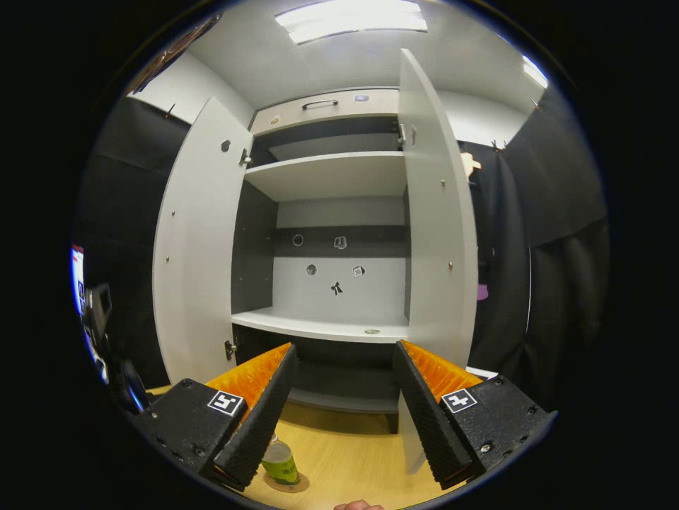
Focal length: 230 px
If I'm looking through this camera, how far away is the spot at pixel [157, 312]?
36cm
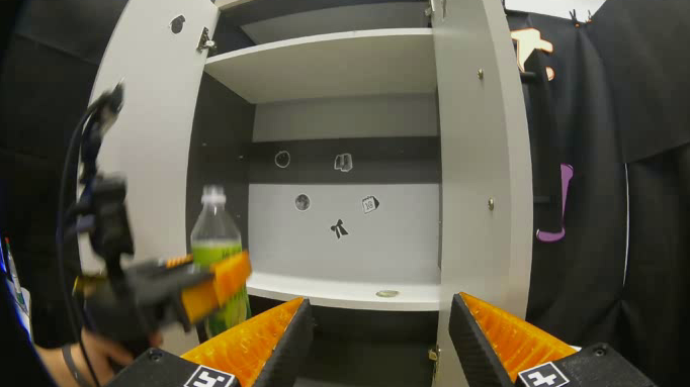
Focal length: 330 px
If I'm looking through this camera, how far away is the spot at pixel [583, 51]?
96cm
